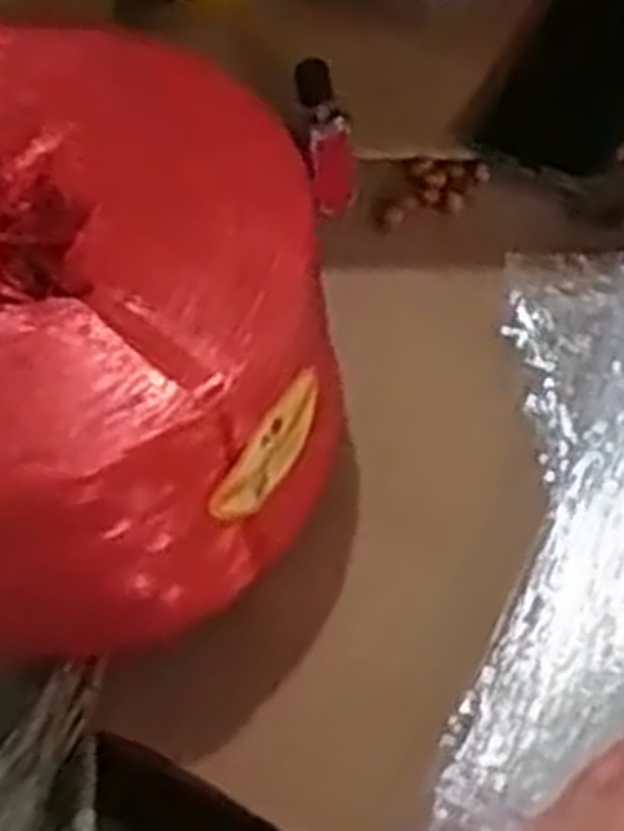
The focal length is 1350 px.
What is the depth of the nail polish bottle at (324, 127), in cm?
68.3
